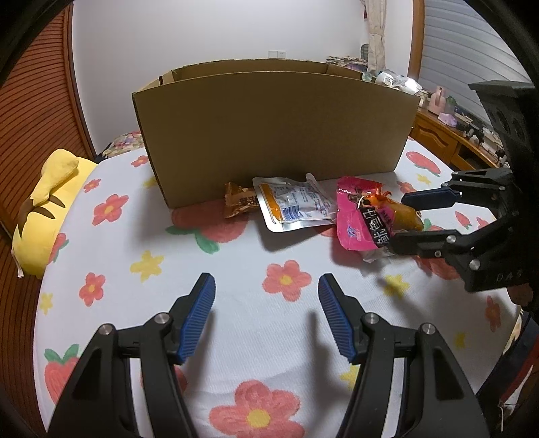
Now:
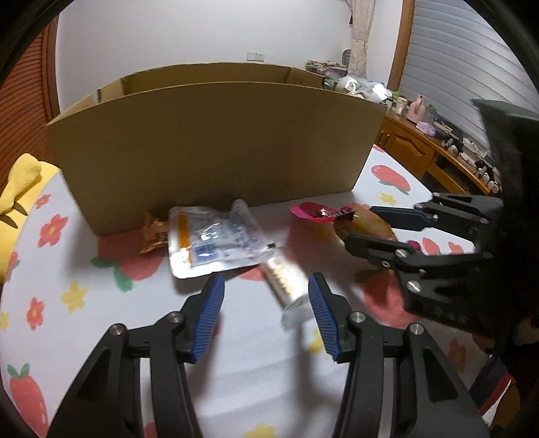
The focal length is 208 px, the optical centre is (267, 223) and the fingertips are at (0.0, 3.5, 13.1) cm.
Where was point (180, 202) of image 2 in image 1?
[259, 174]
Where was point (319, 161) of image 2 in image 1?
[370, 143]
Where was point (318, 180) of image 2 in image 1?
[367, 161]
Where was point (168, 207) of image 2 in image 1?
[250, 177]
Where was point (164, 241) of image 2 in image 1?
[250, 205]
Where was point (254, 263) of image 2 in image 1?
[331, 223]
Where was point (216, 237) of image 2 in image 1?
[298, 200]
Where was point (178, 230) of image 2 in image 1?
[264, 195]
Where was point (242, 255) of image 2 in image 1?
[320, 216]
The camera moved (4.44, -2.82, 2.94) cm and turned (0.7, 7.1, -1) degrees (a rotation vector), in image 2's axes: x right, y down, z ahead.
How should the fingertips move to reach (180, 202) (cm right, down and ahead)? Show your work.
In image 1: (259, 174)
Lens distortion: too large to triangulate
Depth by eye ≈ 16.9 cm
Right of the camera ≈ -7.6 cm
Down from the camera ≈ -1.8 cm
From the fingertips = (right, down, depth) − fingertips = (-7.6, -1.8, 16.9) − (0.0, 3.5, 13.1) = (-7.6, -5.3, 3.8) cm
If I closed now, would that point be between the fingertips? no
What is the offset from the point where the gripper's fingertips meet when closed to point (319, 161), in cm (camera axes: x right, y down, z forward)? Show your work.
In image 1: (370, 143)
Lens distortion: too large to triangulate
Depth by eye ≈ 19.2 cm
Right of the camera ≈ 5.0 cm
Down from the camera ≈ -6.1 cm
From the fingertips = (right, down, depth) − fingertips = (5.0, -6.1, 19.2) − (0.0, 3.5, 13.1) = (5.0, -9.6, 6.1) cm
If I closed now, would that point be between the fingertips? no
